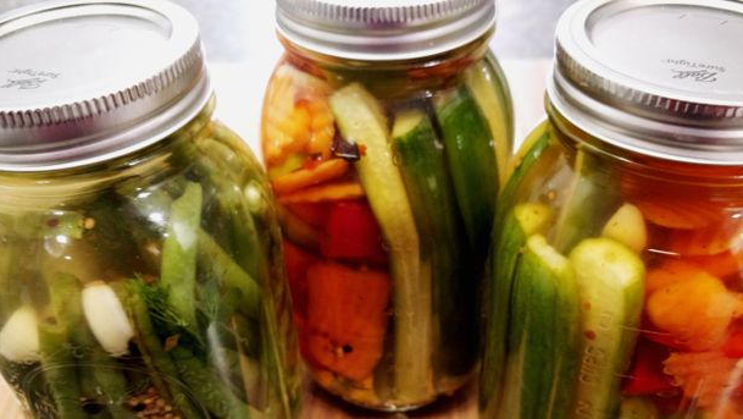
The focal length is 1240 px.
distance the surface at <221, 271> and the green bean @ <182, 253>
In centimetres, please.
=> About 1.9 centimetres apart.
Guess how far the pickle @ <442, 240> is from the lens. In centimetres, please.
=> Somewhere near 48.3 centimetres.
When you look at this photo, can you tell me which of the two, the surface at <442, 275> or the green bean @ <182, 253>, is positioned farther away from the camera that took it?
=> The more distant is the surface at <442, 275>.
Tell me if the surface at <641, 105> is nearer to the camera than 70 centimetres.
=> yes
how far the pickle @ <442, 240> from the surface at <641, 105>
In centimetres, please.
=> Estimated: 11.9 centimetres.
